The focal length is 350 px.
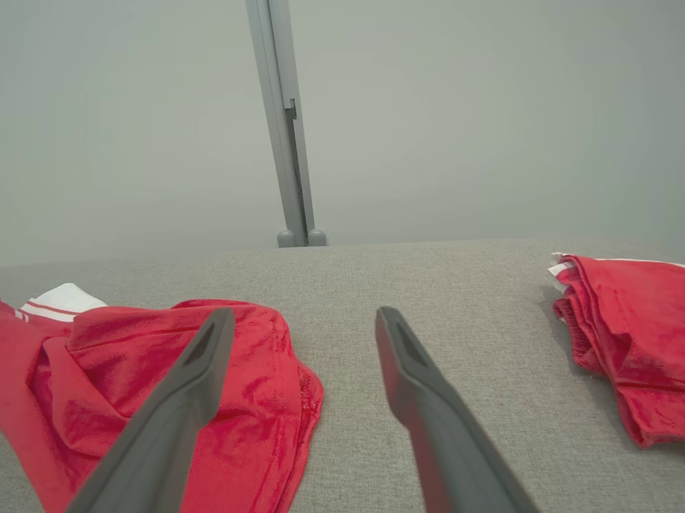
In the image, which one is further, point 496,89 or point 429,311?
point 496,89

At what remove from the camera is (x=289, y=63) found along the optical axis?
0.633 metres

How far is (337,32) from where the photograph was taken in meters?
0.606

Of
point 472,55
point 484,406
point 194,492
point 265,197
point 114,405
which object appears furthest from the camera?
point 265,197

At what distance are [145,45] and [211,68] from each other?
0.417ft

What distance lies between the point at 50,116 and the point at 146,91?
23.9cm

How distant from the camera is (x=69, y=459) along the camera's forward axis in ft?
0.622

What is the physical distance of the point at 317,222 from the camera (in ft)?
2.584

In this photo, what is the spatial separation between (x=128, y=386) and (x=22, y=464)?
0.239 feet

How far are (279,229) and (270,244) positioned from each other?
46mm

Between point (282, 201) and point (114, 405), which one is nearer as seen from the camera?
point (114, 405)

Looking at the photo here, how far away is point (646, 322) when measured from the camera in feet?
0.772

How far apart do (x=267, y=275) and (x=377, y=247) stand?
14.7 cm

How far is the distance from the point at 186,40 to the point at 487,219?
0.657 metres

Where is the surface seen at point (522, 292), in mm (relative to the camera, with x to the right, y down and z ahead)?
(165, 34, 347)

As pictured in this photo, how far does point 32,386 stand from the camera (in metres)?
0.210

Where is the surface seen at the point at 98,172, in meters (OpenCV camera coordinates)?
(-0.550, -0.192, 0.748)

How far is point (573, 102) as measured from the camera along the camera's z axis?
2.113 ft

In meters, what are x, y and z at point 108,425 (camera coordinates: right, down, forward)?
(-0.147, 0.106, 0.196)

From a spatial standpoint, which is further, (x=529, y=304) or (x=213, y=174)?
(x=213, y=174)

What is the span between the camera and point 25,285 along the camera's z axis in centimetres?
43.0

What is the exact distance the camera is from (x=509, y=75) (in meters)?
0.629

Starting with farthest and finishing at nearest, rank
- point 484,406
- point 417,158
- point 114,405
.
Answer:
point 417,158 → point 484,406 → point 114,405
